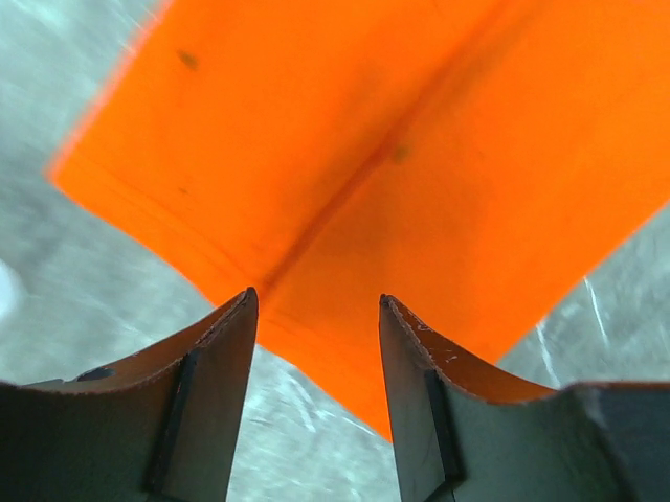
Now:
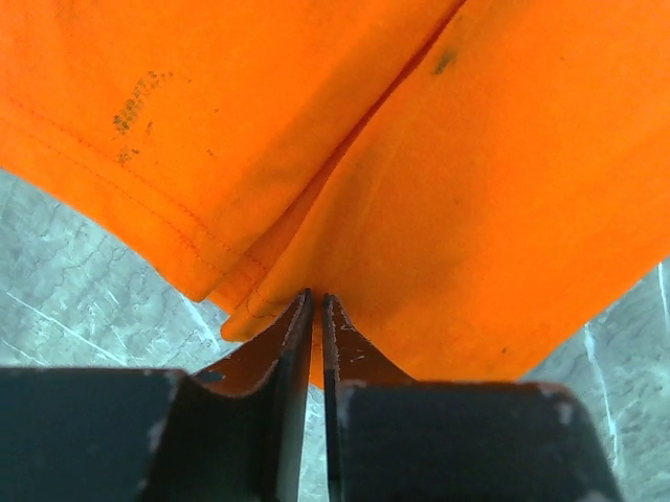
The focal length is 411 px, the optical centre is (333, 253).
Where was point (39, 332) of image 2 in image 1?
[124, 339]
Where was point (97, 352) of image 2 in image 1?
hidden
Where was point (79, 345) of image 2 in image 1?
hidden
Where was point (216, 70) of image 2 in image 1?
[266, 162]
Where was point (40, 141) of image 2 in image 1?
[146, 205]
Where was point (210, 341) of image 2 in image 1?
hidden
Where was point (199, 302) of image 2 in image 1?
hidden
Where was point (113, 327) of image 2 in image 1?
hidden
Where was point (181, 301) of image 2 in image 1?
hidden
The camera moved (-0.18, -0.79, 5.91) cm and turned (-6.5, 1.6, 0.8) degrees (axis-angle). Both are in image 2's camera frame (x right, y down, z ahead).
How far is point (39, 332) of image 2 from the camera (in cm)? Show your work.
Match in image 1: (124, 339)
Lens distortion: small
With the camera's turn undone = (124, 339) rotated by (6.5, -1.6, -0.8) degrees = (114, 295)
Shift in x = 114 - 39 = 75 px
Pixels from centre = 114 - 333 = -219 px
Depth = (focal length * move right - pixels from centre * move ahead) / shift = (411 * (-0.18) - (-219) * 5.91) / 75 = (-73.98 - (-1294.29)) / 75 = 1220.31 / 75 = 16.3 cm
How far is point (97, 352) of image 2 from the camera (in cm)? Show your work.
Match in image 1: hidden, so can't triangulate
Depth by eye ≈ 16.5 cm
